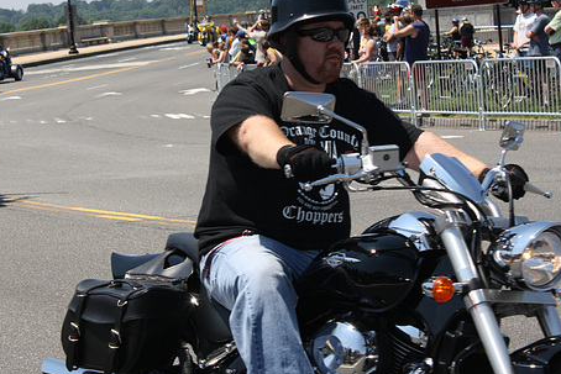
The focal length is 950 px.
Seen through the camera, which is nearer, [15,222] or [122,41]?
[15,222]

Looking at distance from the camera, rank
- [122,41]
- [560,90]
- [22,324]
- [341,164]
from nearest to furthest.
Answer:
[341,164], [22,324], [560,90], [122,41]

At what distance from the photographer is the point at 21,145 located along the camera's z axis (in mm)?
19071

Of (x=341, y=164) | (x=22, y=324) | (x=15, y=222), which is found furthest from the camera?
(x=15, y=222)

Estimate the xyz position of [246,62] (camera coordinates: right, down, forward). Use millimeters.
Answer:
(-823, -3023, 23050)

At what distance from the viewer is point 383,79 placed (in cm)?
1873

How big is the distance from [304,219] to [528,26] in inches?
606

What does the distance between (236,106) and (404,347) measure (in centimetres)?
113

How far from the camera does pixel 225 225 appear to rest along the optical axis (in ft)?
12.3

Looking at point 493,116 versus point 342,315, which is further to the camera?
point 493,116

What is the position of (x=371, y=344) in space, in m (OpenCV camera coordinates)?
(0.30, 0.52, 3.19)

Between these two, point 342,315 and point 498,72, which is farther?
point 498,72

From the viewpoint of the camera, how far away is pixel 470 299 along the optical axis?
2917mm

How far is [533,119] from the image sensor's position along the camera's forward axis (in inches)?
661

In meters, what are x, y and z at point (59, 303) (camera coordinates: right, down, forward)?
(-1.59, 0.84, 6.82)

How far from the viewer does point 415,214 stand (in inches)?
135

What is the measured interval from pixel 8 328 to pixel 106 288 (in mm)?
2587

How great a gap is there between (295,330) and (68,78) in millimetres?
40068

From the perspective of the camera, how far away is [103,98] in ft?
102

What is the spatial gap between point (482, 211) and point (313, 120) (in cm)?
62

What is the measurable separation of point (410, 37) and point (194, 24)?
2250 inches

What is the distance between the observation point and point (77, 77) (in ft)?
139

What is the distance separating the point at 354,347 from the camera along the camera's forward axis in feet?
10.5
